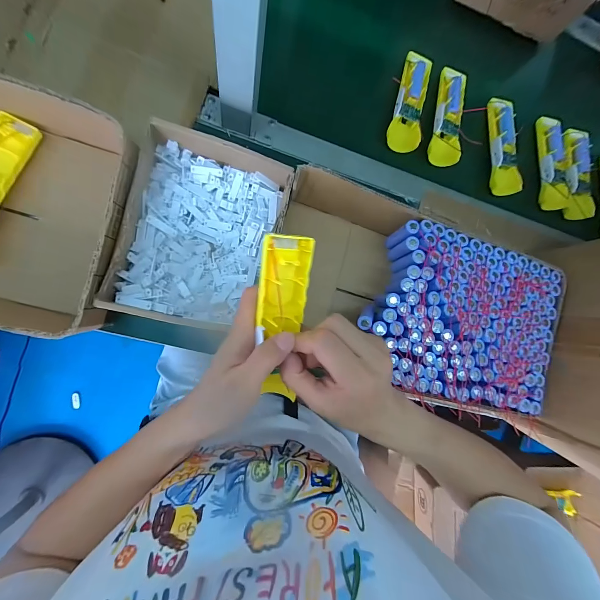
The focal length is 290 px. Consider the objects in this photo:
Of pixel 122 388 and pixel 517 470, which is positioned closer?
pixel 517 470

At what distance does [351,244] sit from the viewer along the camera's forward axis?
0.42m

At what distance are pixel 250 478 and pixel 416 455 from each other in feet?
0.49

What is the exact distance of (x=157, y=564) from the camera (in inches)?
7.49

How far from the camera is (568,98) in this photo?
0.58m

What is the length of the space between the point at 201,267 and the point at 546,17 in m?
0.69

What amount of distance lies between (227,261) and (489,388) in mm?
383

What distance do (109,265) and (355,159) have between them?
0.35 m

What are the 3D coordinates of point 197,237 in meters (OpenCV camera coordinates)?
(-0.135, -0.082, 0.375)

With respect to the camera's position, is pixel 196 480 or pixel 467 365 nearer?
pixel 196 480

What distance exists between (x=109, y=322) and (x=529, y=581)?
0.46 meters

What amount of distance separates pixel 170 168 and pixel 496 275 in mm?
447

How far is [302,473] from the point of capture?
256 mm

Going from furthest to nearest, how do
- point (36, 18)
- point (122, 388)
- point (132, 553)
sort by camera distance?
1. point (122, 388)
2. point (36, 18)
3. point (132, 553)

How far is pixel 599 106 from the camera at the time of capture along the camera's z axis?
0.59m

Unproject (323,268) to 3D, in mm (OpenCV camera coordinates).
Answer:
(34, -45, 414)

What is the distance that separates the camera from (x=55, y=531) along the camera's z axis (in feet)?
0.81

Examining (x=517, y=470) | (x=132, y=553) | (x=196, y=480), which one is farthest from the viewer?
(x=517, y=470)

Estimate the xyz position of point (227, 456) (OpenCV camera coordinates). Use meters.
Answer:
(-0.071, 0.152, 0.279)

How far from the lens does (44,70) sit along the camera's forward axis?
1.149ft

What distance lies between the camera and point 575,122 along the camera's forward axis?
60.9 centimetres

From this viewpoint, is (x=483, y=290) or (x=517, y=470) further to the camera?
(x=483, y=290)

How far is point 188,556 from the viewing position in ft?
0.65
